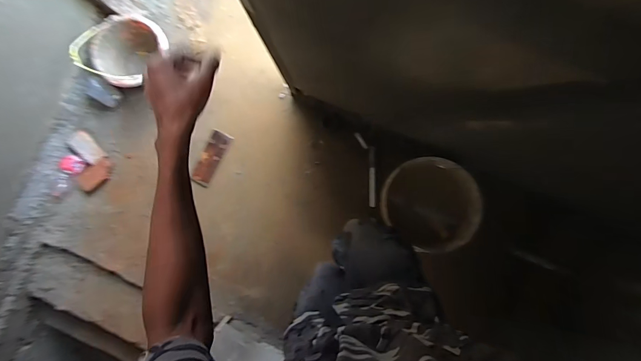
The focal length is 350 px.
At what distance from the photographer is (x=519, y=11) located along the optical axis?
53.2cm

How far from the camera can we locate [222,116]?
168.3 centimetres

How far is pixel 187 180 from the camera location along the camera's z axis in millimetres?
445

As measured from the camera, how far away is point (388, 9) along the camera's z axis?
2.096 ft

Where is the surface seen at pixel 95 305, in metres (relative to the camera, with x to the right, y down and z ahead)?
(-1.138, 0.633, 1.772)

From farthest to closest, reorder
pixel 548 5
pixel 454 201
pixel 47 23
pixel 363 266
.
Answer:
pixel 47 23, pixel 454 201, pixel 363 266, pixel 548 5

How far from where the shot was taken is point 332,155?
1595 millimetres

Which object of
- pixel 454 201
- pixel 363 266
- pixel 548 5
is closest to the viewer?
pixel 548 5

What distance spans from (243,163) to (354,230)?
0.796 metres

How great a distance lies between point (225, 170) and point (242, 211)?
205 millimetres

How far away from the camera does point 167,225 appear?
410 mm

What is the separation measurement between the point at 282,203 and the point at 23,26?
3.963 ft

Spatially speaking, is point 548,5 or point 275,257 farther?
point 275,257

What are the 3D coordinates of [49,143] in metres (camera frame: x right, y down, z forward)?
(-1.193, -0.164, 1.542)

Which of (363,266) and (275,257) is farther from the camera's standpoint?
(275,257)

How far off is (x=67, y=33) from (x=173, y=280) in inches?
62.27

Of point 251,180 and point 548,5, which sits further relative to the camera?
point 251,180

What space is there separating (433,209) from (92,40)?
1556mm

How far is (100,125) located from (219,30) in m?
0.725

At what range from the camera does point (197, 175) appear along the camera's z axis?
1588 millimetres

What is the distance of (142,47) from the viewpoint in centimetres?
156.0

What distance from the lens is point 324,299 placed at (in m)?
0.719

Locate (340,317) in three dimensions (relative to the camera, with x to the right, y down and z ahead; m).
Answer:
(0.034, 0.238, 0.611)
